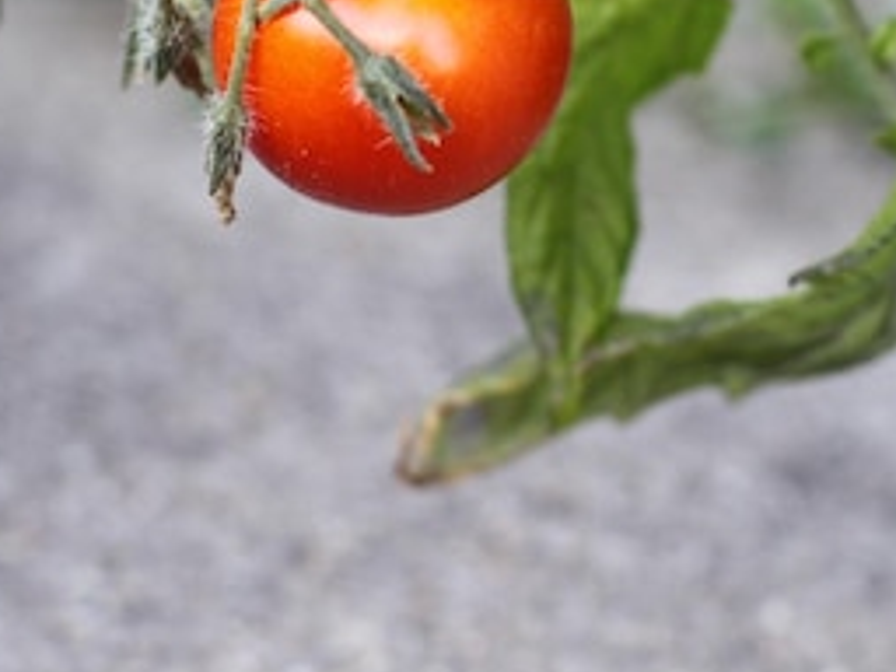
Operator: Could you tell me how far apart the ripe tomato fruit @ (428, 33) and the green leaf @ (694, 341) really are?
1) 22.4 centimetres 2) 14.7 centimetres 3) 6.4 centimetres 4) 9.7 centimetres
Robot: 3
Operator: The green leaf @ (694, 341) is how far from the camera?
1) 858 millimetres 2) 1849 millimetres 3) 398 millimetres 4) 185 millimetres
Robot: 3
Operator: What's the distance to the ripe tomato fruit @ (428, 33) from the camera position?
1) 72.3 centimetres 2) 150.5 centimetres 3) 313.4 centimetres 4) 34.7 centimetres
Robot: 4
